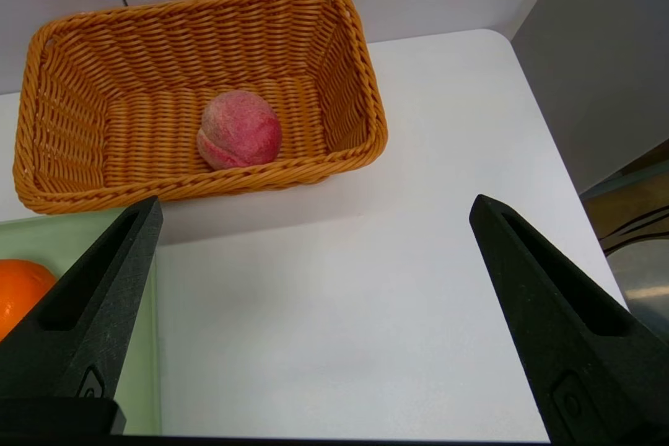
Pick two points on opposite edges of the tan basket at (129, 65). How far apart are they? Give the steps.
Physical span ≈ 29.3 cm
Edges: (19, 119), (374, 78)
Apparent span = √((374 - 19)² + (119 - 78)²) = 357 px
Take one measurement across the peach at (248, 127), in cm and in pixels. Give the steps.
Physical span ≈ 7.1 cm
Edges: (197, 133), (279, 124)
Apparent span = √((279 - 197)² + (133 - 124)²) = 82 px
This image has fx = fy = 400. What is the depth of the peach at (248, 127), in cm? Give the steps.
Distance from the camera = focal length × physical span / apparent span = 400 × 7.1 / 82 = 34.6 cm
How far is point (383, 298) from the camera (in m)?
0.355
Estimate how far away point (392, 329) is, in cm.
34.5
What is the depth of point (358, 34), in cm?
34.7
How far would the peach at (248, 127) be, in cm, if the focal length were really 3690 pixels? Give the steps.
Distance from the camera = focal length × physical span / apparent span = 3690 × 7.1 / 82 = 319.5 cm
